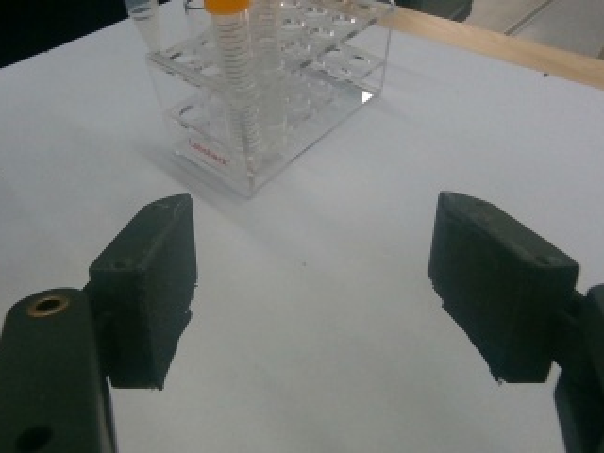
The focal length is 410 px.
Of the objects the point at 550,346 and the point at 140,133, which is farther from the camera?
the point at 140,133

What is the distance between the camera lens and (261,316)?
0.677ft

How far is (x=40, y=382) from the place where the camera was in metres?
0.053

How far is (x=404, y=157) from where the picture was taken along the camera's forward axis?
0.285 m

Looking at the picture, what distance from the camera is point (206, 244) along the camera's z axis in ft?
0.777

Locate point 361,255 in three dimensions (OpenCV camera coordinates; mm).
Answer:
(33, 16, 231)

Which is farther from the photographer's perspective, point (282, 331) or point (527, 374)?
point (282, 331)

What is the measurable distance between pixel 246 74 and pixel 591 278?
0.210 meters

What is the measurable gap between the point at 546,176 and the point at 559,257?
23.0 cm

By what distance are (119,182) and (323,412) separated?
0.197m

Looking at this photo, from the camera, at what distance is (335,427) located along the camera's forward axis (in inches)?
6.77

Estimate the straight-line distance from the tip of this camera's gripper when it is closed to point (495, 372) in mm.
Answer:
51

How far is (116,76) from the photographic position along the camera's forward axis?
1.198 feet

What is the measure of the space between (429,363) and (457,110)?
0.210 metres

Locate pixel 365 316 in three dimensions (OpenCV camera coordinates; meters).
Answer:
(0.031, 0.045, 0.206)

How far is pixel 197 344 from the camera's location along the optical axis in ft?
0.644

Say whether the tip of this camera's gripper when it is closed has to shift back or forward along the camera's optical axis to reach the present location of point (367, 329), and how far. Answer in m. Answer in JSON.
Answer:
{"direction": "forward", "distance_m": 0.089}

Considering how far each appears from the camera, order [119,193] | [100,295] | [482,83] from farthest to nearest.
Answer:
[482,83] > [119,193] > [100,295]

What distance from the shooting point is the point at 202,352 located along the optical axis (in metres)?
0.194

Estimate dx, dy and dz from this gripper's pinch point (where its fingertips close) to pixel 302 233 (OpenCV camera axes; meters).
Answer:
(-0.004, -0.003, 0.129)

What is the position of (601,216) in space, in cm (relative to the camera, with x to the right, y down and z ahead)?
(17.7, -0.6, 24.9)

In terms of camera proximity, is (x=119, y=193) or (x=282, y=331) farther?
(x=119, y=193)

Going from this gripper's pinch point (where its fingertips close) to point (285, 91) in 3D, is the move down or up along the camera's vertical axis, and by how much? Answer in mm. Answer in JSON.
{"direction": "up", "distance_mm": 87}

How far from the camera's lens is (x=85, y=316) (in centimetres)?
6.5

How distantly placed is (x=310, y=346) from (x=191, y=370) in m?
0.056

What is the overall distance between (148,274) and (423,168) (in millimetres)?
237

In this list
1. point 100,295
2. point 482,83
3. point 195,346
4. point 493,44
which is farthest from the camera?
point 493,44
